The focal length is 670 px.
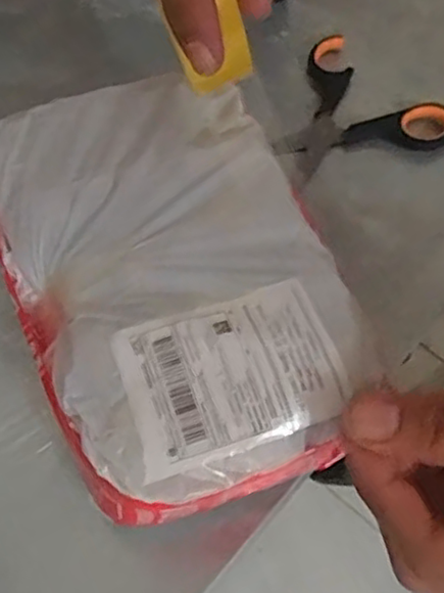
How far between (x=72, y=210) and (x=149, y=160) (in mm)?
41

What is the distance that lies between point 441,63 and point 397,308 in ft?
0.576

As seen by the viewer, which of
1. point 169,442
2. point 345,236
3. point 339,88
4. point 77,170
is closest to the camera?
point 169,442

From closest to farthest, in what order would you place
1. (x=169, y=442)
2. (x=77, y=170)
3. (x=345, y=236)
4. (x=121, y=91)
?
(x=169, y=442)
(x=77, y=170)
(x=121, y=91)
(x=345, y=236)

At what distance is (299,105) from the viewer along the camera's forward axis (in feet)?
1.336

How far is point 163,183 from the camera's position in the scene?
283 mm

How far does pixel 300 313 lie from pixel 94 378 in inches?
3.11

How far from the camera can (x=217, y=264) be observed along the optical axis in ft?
0.863

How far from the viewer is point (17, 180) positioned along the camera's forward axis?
0.288 metres

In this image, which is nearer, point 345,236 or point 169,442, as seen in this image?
point 169,442

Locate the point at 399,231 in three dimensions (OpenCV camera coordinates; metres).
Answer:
(0.095, -0.035, 0.373)

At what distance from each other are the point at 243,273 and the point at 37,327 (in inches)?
3.38

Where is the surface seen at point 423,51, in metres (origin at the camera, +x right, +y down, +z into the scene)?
(0.126, -0.155, 0.435)

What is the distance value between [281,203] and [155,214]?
5.2cm

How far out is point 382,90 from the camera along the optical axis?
0.414 m

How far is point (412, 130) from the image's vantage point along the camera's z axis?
39.7 cm

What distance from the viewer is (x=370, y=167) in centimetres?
39.2

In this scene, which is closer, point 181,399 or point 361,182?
point 181,399

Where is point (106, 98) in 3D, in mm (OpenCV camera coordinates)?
(-56, -95, 316)

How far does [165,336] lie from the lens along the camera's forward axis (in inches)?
9.62

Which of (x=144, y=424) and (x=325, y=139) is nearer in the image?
(x=144, y=424)

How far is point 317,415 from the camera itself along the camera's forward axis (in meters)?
0.238
